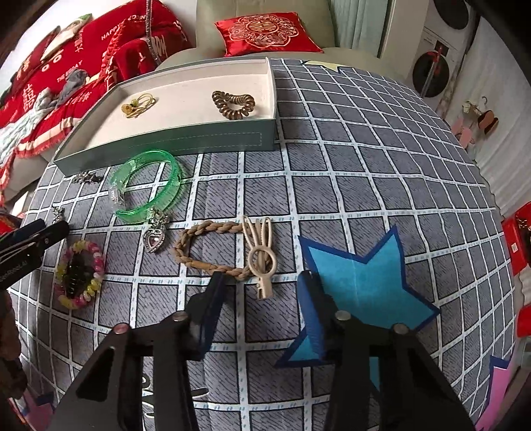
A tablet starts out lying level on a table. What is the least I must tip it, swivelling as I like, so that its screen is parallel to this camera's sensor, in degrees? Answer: Approximately 30°.
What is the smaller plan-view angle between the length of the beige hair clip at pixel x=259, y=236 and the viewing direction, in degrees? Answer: Approximately 8°.
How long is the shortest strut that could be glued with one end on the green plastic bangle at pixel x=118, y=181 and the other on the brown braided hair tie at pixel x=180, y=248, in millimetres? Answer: Approximately 28 millimeters.
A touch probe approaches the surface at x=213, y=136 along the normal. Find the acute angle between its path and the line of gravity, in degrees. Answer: Approximately 90°.
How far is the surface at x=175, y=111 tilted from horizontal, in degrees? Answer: Approximately 0°.
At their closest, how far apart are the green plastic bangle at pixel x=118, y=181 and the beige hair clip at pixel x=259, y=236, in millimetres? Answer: Approximately 60 millimeters.
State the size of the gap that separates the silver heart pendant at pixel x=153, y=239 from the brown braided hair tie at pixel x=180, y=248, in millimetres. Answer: Approximately 11 millimeters.
